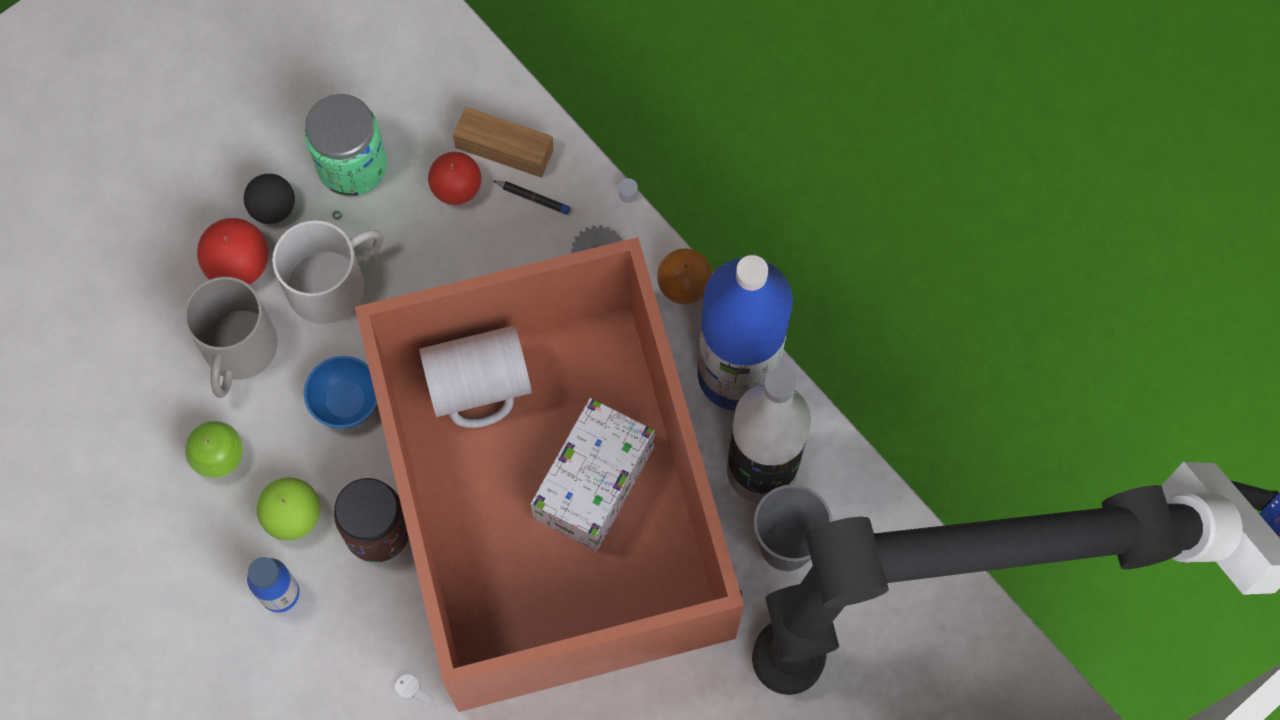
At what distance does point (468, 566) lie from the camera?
7.056ft

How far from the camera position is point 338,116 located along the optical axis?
220.1 centimetres

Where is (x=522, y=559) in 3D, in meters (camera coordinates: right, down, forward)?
(-0.125, 0.212, 2.153)

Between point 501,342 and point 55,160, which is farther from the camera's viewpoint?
point 55,160

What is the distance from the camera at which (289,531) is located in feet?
6.948

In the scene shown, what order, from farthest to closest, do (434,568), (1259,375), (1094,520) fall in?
(1259,375)
(434,568)
(1094,520)

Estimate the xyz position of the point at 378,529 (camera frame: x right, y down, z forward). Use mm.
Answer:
(-267, 173, 2068)

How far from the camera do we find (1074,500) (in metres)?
2.823

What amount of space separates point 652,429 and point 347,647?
0.394m

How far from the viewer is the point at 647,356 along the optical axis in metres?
2.190

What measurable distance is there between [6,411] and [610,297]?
67.1cm

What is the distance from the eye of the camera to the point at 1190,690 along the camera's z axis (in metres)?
2.738

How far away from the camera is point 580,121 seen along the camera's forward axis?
3010mm

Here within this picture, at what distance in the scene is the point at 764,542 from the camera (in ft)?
7.081

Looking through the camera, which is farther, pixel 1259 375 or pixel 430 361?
pixel 1259 375

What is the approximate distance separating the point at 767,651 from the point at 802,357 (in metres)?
0.864

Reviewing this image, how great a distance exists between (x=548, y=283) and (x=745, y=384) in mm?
232
